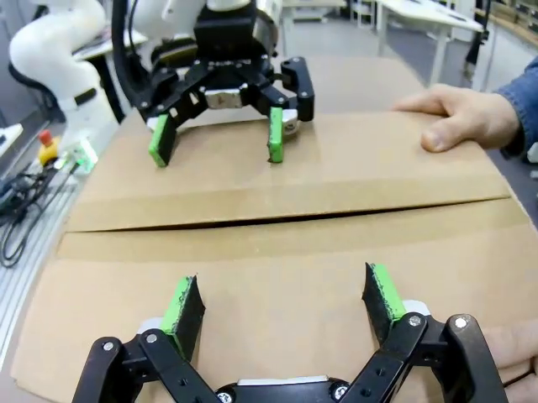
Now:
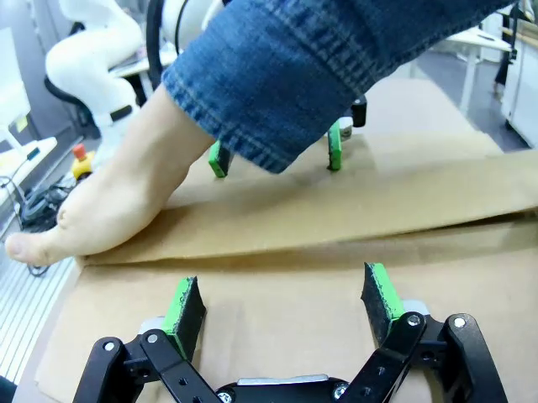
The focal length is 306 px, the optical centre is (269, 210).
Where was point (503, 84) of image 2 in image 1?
[473, 63]
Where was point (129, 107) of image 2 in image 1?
[93, 90]
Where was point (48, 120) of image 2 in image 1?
[13, 107]
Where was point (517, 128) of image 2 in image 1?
hidden
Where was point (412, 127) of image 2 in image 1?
[378, 105]
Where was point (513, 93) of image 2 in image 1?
[483, 72]
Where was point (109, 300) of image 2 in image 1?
[76, 290]
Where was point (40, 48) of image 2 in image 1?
[6, 33]
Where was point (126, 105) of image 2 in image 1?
[90, 88]
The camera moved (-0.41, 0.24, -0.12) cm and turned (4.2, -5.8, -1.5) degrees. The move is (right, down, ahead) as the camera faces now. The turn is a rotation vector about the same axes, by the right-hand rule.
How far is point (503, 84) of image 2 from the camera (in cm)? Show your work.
Match in image 1: (473, 63)
Lens distortion: too large to triangulate
Depth by eye: about 261.6 cm
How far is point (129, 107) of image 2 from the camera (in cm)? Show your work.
Match in image 1: (93, 90)
Lens distortion: too large to triangulate
Depth by eye: about 60.7 cm
